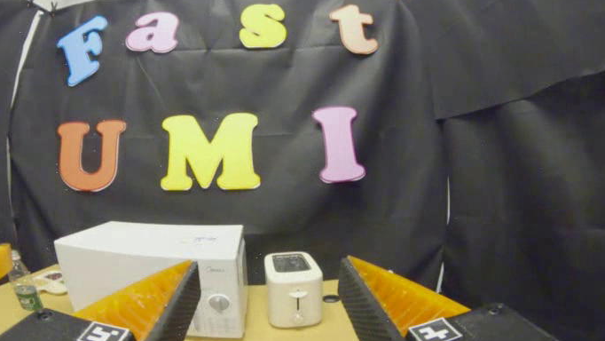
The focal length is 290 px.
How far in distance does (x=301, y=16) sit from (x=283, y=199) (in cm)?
88.0

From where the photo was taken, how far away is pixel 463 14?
31.41 inches

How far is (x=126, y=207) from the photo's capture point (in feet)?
2.97

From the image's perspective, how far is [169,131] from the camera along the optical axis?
0.95m

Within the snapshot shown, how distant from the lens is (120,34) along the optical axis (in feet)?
2.94

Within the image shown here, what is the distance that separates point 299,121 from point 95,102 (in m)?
0.83

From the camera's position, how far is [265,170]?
3.323 ft

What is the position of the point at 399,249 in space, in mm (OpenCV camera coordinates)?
(389, 349, 1037)

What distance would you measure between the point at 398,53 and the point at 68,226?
5.331 ft

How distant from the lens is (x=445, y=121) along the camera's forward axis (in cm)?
102.1

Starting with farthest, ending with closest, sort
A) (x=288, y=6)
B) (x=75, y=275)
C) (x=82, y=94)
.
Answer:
(x=288, y=6) > (x=82, y=94) > (x=75, y=275)

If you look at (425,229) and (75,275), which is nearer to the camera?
(75,275)

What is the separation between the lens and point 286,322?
0.59 m

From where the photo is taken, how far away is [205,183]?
3.182 feet

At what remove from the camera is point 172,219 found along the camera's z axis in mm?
945

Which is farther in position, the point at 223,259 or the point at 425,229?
the point at 425,229

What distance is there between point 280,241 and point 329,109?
58.0 centimetres

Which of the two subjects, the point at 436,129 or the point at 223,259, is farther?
the point at 436,129

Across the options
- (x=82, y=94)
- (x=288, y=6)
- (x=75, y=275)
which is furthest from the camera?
(x=288, y=6)

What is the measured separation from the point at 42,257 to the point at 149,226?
75.3 centimetres

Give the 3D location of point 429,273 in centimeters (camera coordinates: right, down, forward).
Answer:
(54.7, 49.0, 103.8)

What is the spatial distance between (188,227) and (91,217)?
512 millimetres

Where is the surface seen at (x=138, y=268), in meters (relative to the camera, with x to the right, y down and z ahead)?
(-0.344, 0.253, 0.510)
